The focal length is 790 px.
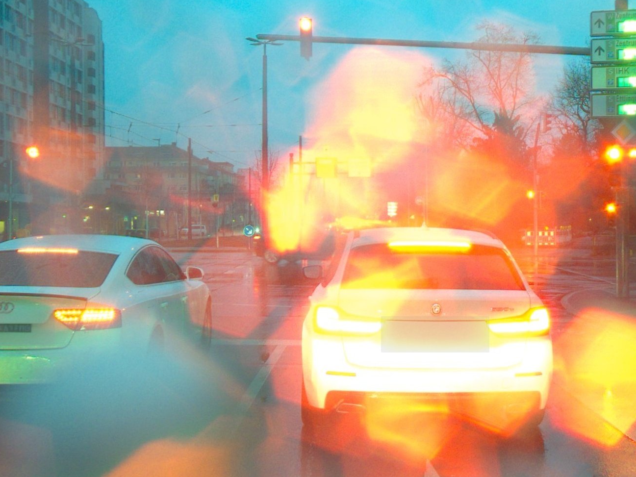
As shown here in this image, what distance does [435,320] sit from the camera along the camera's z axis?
5.17 metres

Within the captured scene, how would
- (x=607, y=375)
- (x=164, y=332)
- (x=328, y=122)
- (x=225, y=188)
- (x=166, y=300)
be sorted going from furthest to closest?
(x=328, y=122) → (x=225, y=188) → (x=164, y=332) → (x=166, y=300) → (x=607, y=375)

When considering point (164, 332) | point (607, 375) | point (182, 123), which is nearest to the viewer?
point (607, 375)

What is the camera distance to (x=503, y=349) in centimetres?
511

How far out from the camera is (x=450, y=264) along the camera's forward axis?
5.17 metres

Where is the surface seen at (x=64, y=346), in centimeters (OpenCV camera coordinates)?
(-181, 73, 586)

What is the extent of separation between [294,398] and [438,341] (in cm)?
99

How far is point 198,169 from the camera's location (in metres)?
49.6

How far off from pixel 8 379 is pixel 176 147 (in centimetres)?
4449

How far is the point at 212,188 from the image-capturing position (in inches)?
1959

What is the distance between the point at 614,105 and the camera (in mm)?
16446

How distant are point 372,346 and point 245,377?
0.83 metres

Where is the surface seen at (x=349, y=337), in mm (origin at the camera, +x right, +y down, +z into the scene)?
(206, 612, 5177)

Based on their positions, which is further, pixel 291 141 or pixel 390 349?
pixel 291 141

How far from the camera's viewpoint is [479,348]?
5106 millimetres

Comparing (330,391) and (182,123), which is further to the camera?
(182,123)

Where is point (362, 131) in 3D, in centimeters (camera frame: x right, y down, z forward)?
(392, -901, 6952)

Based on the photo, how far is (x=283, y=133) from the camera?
69.6m

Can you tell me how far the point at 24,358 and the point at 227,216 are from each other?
39.9 meters

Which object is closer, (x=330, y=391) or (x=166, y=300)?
(x=330, y=391)

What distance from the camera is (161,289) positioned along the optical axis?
23.4ft

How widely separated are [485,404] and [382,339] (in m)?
0.78

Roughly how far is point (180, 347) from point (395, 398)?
9.06 feet
